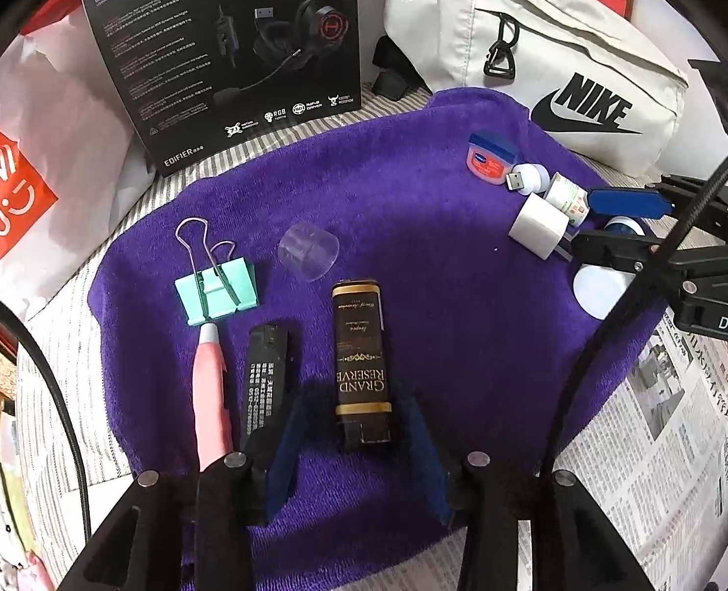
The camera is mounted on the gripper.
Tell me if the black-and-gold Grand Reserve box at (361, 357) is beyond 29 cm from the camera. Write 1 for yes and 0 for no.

0

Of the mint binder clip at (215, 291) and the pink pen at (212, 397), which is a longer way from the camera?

The mint binder clip

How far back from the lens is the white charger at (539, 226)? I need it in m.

0.147 m

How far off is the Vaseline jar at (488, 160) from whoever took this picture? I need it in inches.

7.2 in

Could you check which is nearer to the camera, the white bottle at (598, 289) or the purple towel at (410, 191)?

The white bottle

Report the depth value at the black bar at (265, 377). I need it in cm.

12.0 cm

